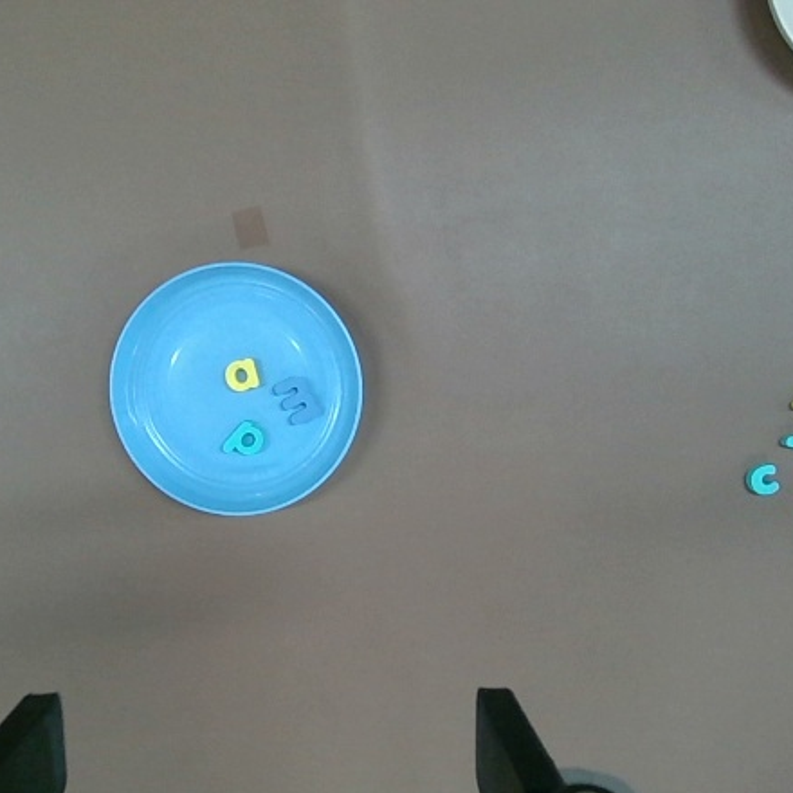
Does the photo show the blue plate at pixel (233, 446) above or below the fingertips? above
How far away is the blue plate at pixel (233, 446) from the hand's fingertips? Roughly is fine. 16 inches
